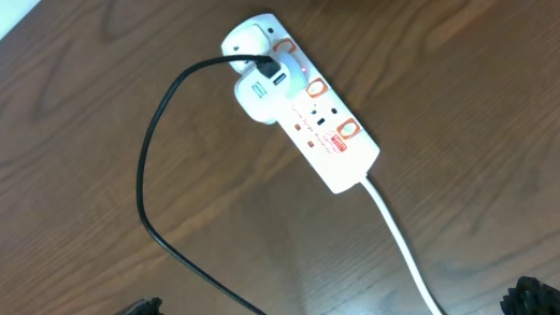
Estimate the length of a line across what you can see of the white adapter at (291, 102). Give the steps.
Actual size ≈ 20.3 cm
Endpoints: (233, 30), (356, 183)
Size in pixels = √((356 − 233)² + (183 − 30)²) = 196 px
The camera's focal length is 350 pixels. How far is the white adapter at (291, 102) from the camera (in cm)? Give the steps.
Distance = focal length × actual size ÷ size in pixels = 350 × 20.3 ÷ 196 = 36.2 cm
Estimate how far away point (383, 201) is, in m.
0.375
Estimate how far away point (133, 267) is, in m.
0.421
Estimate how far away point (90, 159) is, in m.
0.423
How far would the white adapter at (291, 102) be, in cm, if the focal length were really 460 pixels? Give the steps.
Distance = focal length × actual size ÷ size in pixels = 460 × 20.3 ÷ 196 = 47.6 cm
